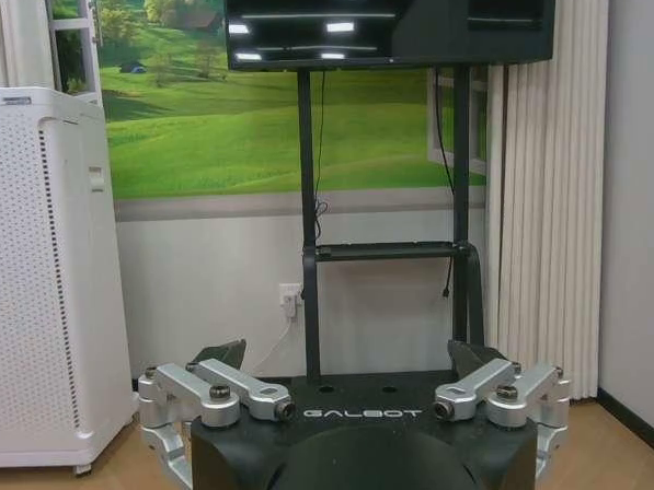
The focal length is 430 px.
Q: Tell me the distance between the camera and the surface at (176, 353).
A: It's about 167 cm away.
Q: The surface at (52, 343) — depth?
A: Somewhere near 112 cm.
Q: How far is the surface at (25, 448) located from the surface at (383, 116)?
A: About 149 cm, straight-line.
